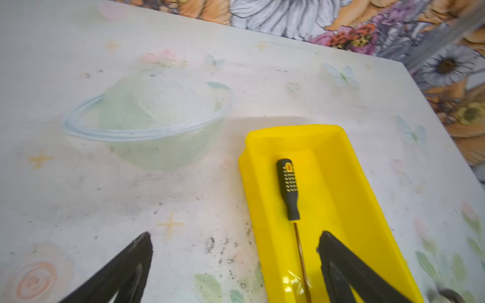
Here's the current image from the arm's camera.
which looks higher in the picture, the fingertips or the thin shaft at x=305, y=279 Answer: In the picture, the fingertips appear higher than the thin shaft at x=305, y=279.
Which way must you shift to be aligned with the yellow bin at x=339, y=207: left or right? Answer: Right for the yellow bin at x=339, y=207.
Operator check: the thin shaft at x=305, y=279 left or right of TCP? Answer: From what I can see, right.
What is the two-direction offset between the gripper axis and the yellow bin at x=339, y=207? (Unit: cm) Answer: In the tool frame, pointing the fingers straight at the yellow bin at x=339, y=207 calls for a shift of 18.0 centimeters to the right and 13.4 centimeters down.
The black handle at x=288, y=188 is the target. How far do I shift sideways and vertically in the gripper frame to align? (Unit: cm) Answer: It's 8.4 centimeters to the right and 9.0 centimeters down in the gripper's frame.
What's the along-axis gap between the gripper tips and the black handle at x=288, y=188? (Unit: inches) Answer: About 6.0 inches, forward only.
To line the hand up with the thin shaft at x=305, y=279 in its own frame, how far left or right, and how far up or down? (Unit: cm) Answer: In the tool frame, pointing the fingers straight at the thin shaft at x=305, y=279 calls for a shift of 9.9 centimeters to the right and 18.0 centimeters down.
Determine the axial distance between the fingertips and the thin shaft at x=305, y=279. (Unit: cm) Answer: Close to 7.5 centimeters.
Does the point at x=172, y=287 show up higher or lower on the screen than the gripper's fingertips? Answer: The point at x=172, y=287 is lower in the image.
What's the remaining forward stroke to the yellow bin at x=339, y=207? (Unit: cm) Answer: That'd be 15.7 centimeters.
